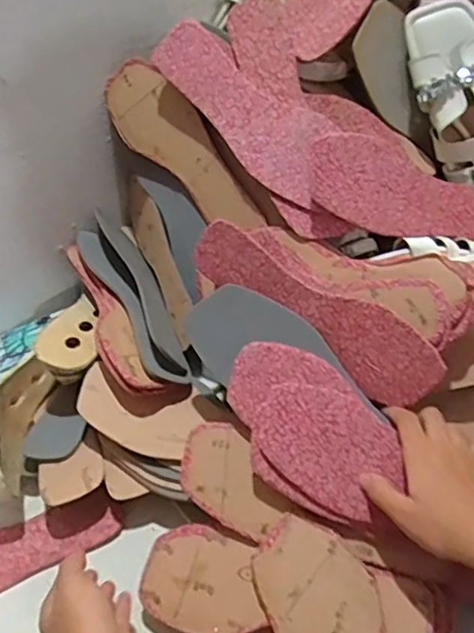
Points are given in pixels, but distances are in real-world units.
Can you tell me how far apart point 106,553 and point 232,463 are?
0.17 meters

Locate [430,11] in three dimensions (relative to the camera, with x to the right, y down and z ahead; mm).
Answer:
(185, -292, 531)

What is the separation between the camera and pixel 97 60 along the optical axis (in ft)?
2.04

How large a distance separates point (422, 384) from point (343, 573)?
165 millimetres

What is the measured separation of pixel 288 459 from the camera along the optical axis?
49.2 cm

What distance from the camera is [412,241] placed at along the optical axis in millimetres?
548

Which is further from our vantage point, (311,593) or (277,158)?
(277,158)

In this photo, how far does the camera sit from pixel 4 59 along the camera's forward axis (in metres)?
0.55

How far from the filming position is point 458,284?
49.7 cm

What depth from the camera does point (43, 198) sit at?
666mm

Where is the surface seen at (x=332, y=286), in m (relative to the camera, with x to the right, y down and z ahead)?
(0.087, -0.027, 0.528)

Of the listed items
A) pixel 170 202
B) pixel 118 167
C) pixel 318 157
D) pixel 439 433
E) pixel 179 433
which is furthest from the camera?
pixel 118 167

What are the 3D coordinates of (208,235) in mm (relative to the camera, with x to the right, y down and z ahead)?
(-26, -75, 539)

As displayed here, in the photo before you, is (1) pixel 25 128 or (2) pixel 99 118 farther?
(2) pixel 99 118

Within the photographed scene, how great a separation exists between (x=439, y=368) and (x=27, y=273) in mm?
480

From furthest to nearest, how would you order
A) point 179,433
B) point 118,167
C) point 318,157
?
point 118,167 > point 179,433 > point 318,157

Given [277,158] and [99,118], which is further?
[99,118]

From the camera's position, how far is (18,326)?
711mm

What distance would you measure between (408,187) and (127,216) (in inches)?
14.47

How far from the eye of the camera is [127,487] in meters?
0.59

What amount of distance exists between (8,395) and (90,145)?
0.29 m

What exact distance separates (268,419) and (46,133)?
0.38m

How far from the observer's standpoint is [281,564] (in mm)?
500
